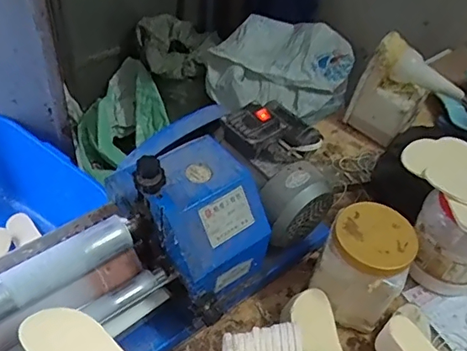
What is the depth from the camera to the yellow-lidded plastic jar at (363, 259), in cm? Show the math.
Opposite edges: (387, 206), (340, 325)
Physical size parallel to the image plane ≈ 19.0 cm
Size in the image = √((387 − 340)² + (325 − 206)²) = 128 px
Focal length ≈ 510 px
Depth = focal length × physical size / size in the image = 510 × 19.0 / 128 = 75.7 cm
